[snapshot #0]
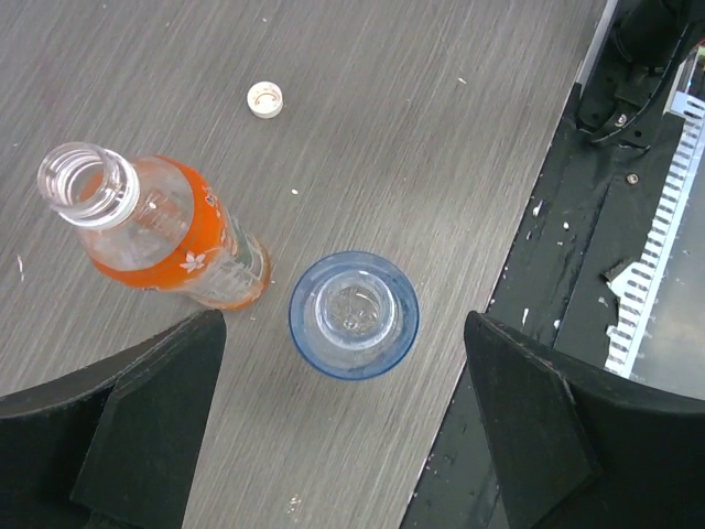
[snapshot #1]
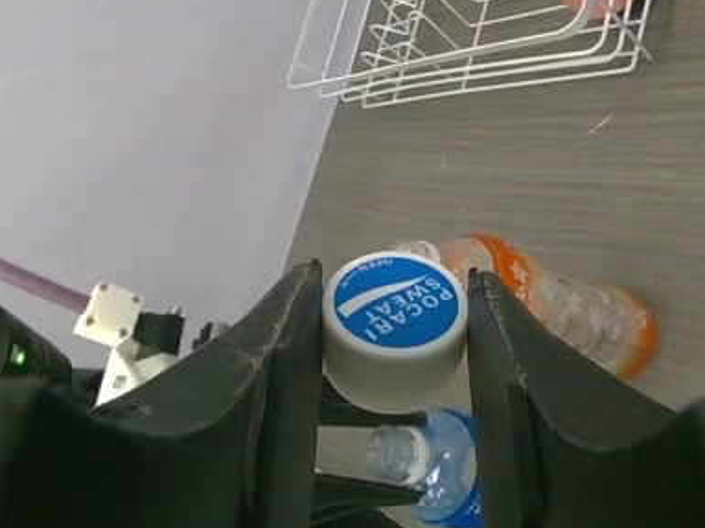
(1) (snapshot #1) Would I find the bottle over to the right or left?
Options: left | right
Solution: right
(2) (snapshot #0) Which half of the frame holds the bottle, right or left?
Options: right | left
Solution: left
